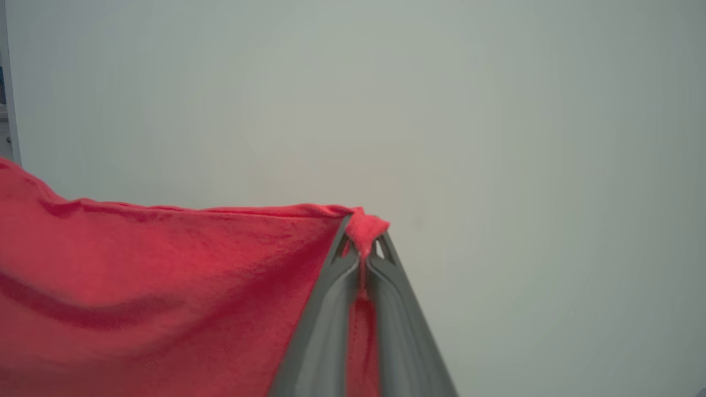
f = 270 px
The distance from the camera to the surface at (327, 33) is 38.6 cm.
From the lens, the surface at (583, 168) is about 35.4 cm away.
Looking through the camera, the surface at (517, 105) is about 36.3 cm away.
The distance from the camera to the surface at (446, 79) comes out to 37.2 cm.
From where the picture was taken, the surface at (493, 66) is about 36.3 cm away.
